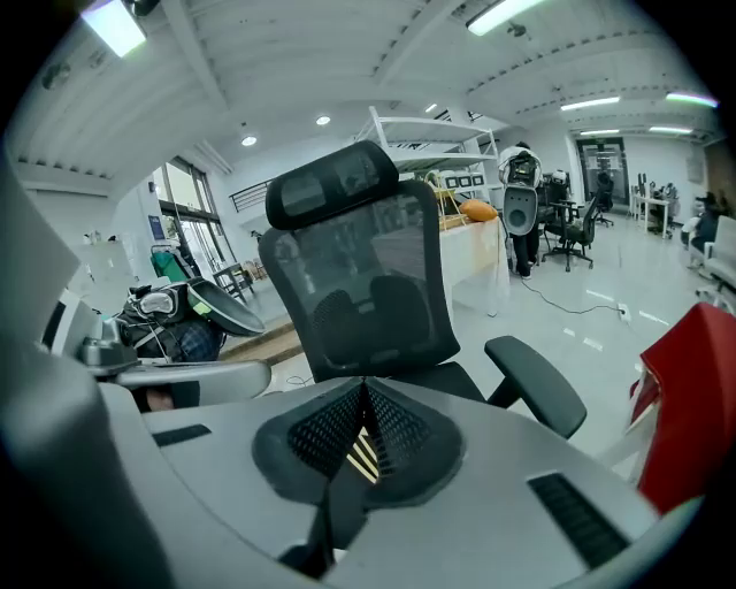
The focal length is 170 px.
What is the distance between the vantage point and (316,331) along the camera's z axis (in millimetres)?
505

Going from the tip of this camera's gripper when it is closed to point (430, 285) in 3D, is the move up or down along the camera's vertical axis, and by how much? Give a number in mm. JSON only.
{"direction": "up", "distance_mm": 70}

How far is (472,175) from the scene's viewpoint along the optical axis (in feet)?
6.58

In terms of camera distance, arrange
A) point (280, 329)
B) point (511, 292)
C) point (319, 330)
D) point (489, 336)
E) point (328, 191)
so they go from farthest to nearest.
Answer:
point (280, 329), point (511, 292), point (489, 336), point (319, 330), point (328, 191)

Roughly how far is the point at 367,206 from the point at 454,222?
693 millimetres

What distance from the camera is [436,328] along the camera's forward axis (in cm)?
47.9

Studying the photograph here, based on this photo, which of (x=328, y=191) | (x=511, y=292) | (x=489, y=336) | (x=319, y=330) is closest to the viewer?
(x=328, y=191)

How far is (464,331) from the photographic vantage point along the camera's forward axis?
1222mm

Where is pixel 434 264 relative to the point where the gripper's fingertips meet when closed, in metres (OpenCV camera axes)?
(0.190, -0.129, 0.344)

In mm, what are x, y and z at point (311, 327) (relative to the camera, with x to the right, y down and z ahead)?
(-168, 106, 503)

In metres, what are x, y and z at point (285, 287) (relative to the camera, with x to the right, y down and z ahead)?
(-0.243, -0.015, 0.492)

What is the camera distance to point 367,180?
40.2 centimetres

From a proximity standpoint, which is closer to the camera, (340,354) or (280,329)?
(340,354)

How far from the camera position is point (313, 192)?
0.42 m

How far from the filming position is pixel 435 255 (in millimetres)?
447

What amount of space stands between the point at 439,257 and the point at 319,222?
350mm

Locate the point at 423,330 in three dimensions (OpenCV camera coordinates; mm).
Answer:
(166, 113, 486)

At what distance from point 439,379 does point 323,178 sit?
678 mm

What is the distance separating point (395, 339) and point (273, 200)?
52.6cm

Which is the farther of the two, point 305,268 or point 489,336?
point 489,336

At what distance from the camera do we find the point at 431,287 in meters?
0.46

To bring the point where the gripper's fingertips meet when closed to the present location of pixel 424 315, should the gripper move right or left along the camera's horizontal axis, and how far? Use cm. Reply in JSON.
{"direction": "right", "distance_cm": 17.1}

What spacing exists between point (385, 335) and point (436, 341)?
0.509ft

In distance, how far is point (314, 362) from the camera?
1.694ft

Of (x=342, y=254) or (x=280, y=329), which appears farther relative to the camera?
(x=280, y=329)

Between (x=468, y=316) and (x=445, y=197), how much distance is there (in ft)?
3.23

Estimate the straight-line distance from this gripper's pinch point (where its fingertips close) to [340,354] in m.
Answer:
0.44
